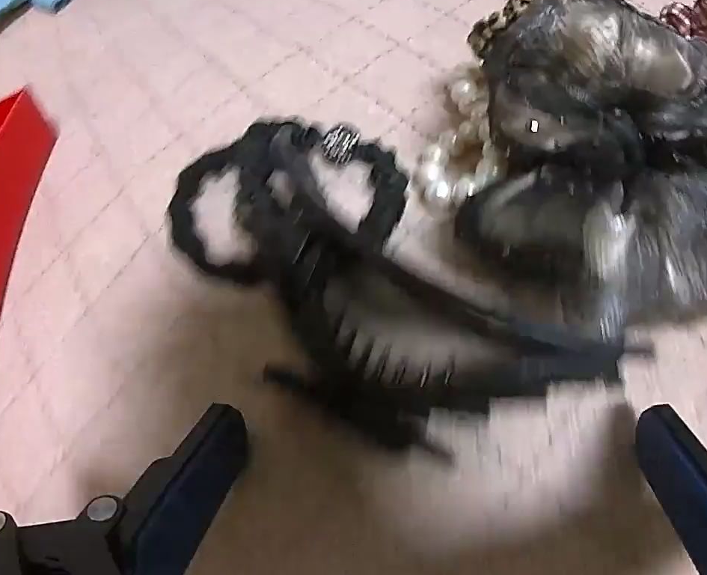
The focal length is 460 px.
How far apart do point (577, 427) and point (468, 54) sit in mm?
157

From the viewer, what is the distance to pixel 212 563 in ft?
0.337

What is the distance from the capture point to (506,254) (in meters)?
0.105

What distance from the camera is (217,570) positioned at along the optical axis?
0.102m

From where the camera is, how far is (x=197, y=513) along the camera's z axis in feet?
0.283

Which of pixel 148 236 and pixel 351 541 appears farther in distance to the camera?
pixel 148 236

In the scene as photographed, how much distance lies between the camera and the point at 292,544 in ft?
0.339

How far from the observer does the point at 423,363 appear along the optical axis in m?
0.121

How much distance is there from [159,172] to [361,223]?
90 millimetres

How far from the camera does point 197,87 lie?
0.630 ft

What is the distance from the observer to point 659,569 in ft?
0.270

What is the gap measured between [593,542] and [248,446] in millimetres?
92

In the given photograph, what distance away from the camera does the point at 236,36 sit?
0.684ft

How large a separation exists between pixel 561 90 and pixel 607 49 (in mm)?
17

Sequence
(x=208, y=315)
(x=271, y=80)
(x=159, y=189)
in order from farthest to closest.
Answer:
(x=271, y=80) > (x=159, y=189) > (x=208, y=315)

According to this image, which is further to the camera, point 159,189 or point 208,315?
point 159,189

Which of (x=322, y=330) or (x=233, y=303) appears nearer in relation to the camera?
(x=322, y=330)

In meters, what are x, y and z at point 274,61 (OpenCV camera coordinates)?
(-0.040, -0.102, 0.192)

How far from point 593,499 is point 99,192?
0.205 meters

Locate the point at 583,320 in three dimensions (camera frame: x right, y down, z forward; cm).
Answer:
(4.9, 0.7, 9.0)

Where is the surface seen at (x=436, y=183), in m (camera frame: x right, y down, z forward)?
(0.027, -0.034, 0.147)

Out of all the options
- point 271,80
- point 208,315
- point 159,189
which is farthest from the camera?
point 271,80

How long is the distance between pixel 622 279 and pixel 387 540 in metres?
0.083
